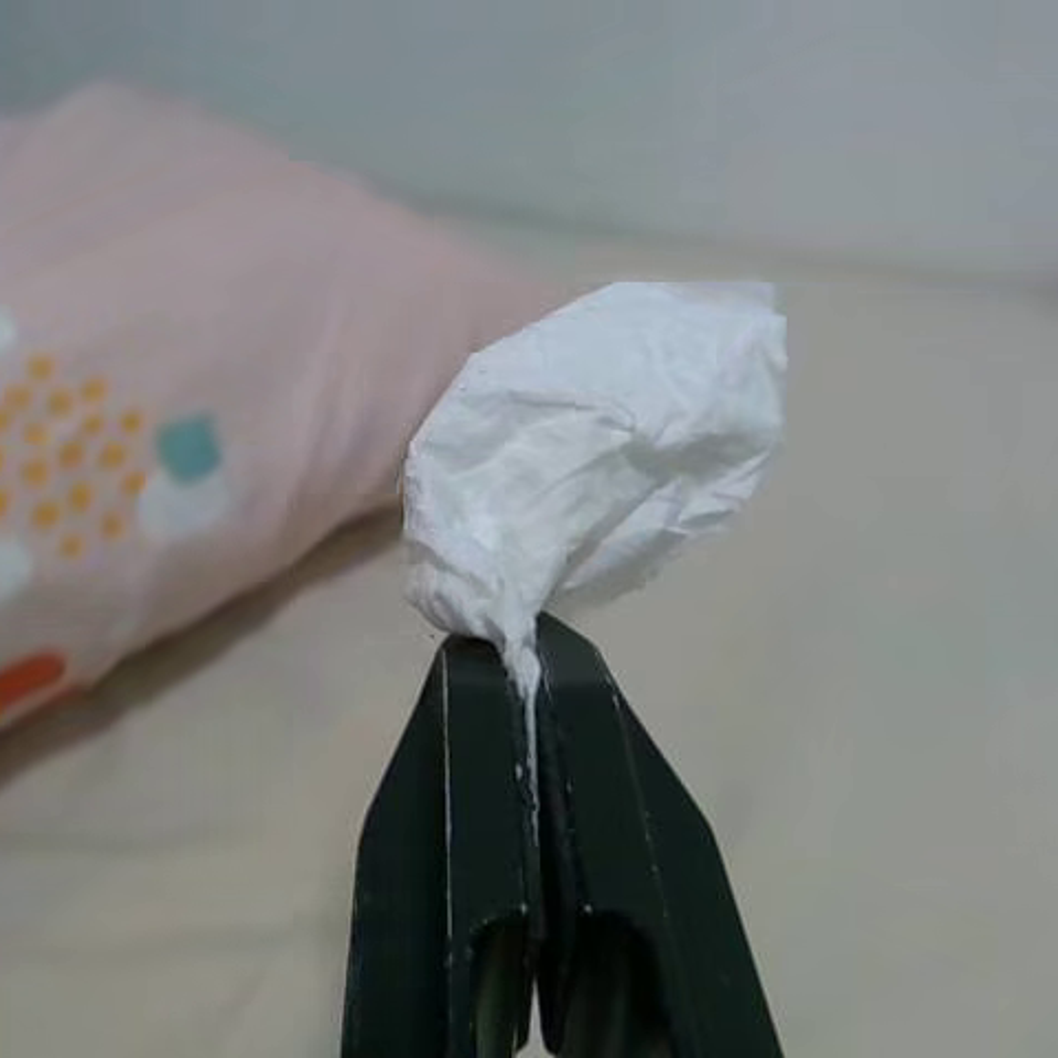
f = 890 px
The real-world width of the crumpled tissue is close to four centimetres.
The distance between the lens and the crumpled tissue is eleven centimetres.
